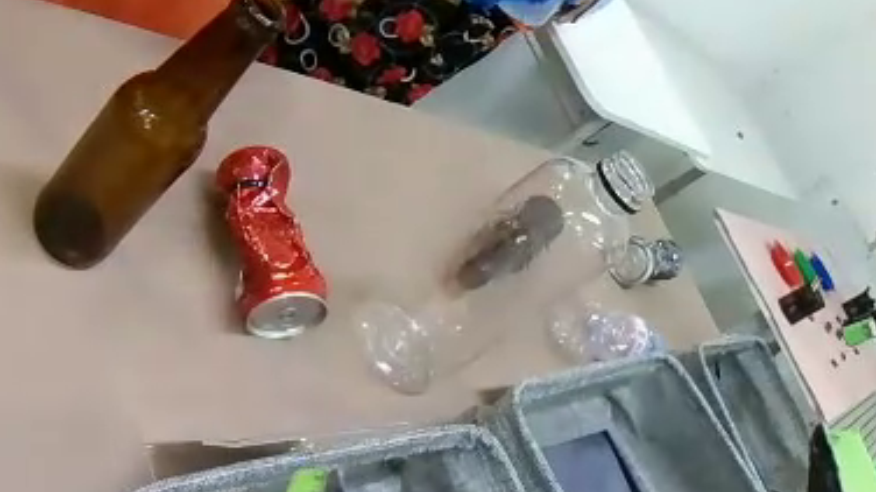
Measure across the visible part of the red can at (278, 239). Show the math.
Physical span ≈ 4.6 cm
Edges: (233, 248), (304, 235)
Apparent span = √((304 − 233)² + (248 − 235)²) = 72 px
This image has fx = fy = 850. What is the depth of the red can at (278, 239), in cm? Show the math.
Depth = focal length × physical span / apparent span = 850 × 4.6 / 72 = 54.3 cm
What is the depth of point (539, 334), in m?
0.805
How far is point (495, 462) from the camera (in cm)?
51.7
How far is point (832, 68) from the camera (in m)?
3.650
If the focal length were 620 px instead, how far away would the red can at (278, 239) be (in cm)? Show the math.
Depth = focal length × physical span / apparent span = 620 × 4.6 / 72 = 39.6 cm
